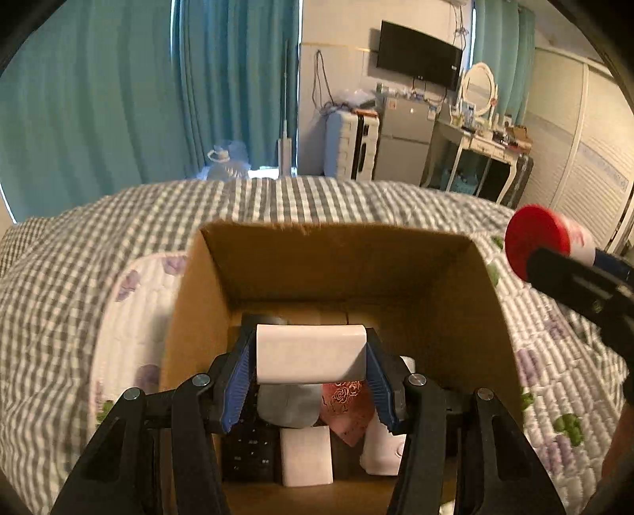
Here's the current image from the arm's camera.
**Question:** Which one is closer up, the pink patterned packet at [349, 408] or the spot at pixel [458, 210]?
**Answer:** The pink patterned packet at [349, 408]

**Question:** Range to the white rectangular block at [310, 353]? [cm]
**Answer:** Approximately 10cm

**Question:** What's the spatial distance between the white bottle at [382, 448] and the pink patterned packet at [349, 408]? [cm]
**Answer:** Approximately 5cm

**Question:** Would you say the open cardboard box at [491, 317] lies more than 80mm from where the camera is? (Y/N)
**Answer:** Y

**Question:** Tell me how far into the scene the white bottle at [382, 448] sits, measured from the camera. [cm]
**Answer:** Approximately 13cm

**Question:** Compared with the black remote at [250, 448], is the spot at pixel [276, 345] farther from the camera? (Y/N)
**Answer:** N

